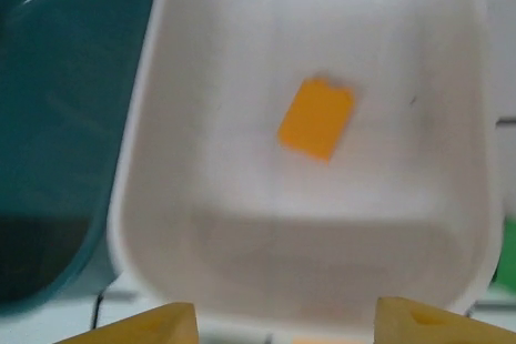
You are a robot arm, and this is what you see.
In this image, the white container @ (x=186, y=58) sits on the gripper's left.
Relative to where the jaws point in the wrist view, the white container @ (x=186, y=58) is 1.2cm up.
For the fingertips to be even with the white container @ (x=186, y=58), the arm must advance 18.9cm.
